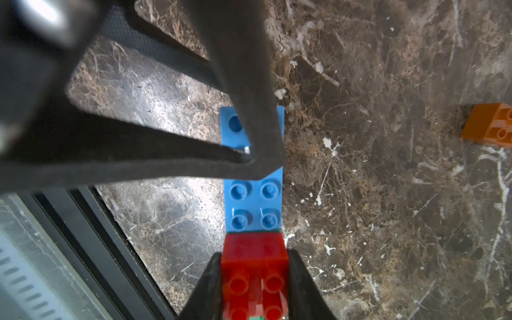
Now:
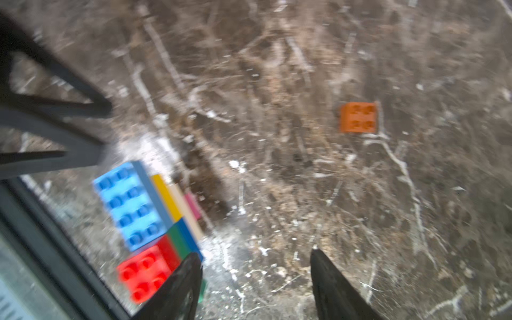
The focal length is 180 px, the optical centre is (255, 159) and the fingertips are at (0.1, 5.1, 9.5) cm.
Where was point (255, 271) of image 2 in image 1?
[312, 268]
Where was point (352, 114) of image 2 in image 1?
[499, 119]
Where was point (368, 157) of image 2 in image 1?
[475, 173]
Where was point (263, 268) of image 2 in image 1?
[322, 266]
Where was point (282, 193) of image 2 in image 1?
[369, 191]
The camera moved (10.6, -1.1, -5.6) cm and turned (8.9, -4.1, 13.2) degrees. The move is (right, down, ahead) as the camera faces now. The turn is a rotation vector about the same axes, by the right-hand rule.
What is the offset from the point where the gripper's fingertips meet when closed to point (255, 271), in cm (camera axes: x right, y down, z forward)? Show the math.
Match in image 1: (312, 268)
Lens distortion: small
Corrected for the turn = (312, 268) rotated by (-8.9, 4.1, -13.2) degrees = (365, 294)
Shift in x = 365 - 255 = 110 px
Pixels from centre = 365 - 255 = 110 px
Depth = (focal length * move right - pixels from centre * move ahead) / shift = (180 * 10.6 - 110 * (-5.6)) / 110 = (1908 - (-616)) / 110 = 2524 / 110 = 22.9 cm
Right of the camera ≈ 0.0 cm
Down from the camera ≈ 13.3 cm
Offset = (right, down, depth) - fingertips = (0.0, 13.3, 22.9) - (0.1, 5.1, 9.5) = (-0.1, 8.2, 13.4) cm
Between the fingers? no
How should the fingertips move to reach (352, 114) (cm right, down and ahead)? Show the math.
Match in image 1: (499, 119)
Lens distortion: small
Corrected for the turn = (499, 119) rotated by (-8.9, 4.1, -13.2) degrees = (512, 86)
Shift in x = 512 - 352 = 160 px
Pixels from centre = 512 - 255 = 257 px
Depth = (focal length * move right - pixels from centre * move ahead) / shift = (180 * 10.6 - 257 * (-5.6)) / 160 = (1908 - (-1439.2)) / 160 = 3347.2 / 160 = 20.9 cm
Right of the camera ≈ 11.3 cm
Down from the camera ≈ -4.9 cm
Offset = (right, down, depth) - fingertips = (11.3, -4.9, 20.9) - (0.1, 5.1, 9.5) = (11.2, -10.0, 11.4) cm
Between the fingers? no
